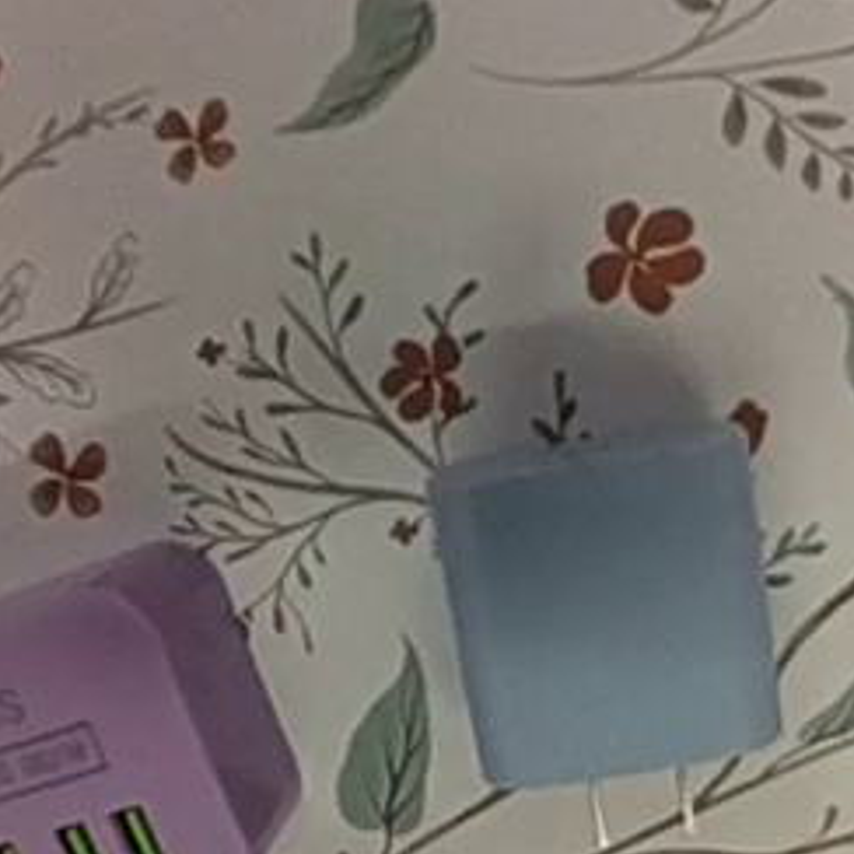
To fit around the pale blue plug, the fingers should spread 4.0 centimetres.
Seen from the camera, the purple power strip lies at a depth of 14.7 centimetres.
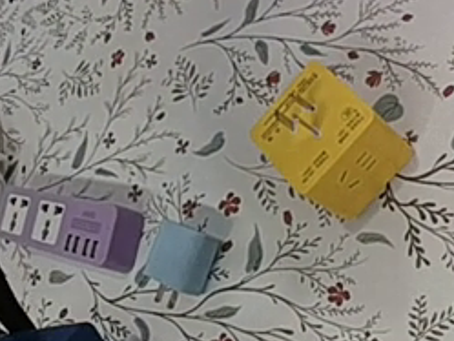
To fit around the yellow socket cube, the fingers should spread 8.0 centimetres.
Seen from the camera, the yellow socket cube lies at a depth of 32.5 centimetres.
